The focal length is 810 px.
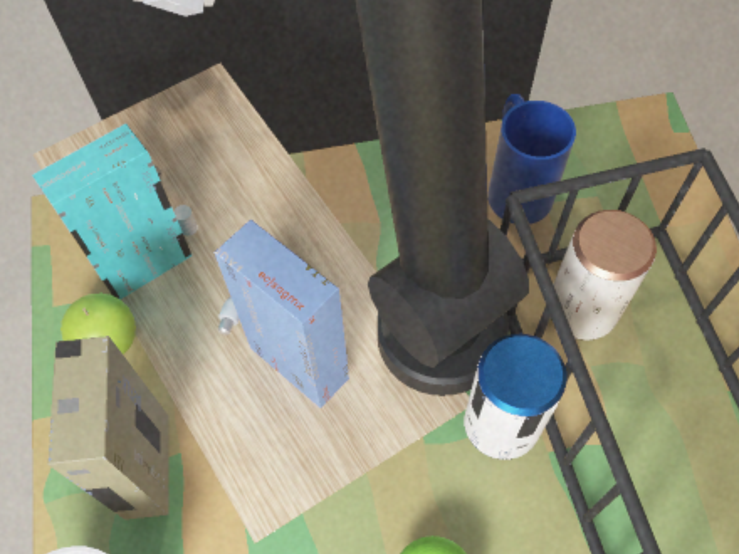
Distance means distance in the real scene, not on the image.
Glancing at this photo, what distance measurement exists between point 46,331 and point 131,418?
0.698ft

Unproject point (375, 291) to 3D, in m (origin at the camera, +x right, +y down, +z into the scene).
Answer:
(0.005, 0.012, 0.657)

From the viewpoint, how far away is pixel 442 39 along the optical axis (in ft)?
1.42

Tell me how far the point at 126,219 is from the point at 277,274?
186mm

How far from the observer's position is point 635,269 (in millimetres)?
638

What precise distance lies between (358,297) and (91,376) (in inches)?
11.28

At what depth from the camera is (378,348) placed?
28.96 inches

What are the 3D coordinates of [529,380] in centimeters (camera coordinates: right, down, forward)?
(11.8, 7.6, 59.4)

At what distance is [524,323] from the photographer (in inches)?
29.61

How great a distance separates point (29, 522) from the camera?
1575 mm

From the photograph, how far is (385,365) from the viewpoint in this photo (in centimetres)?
72.9

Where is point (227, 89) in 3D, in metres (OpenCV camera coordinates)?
(-0.154, -0.202, 0.891)

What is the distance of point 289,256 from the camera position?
0.59 metres

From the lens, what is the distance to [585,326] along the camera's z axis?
0.71m

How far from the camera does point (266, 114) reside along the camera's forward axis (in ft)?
4.38
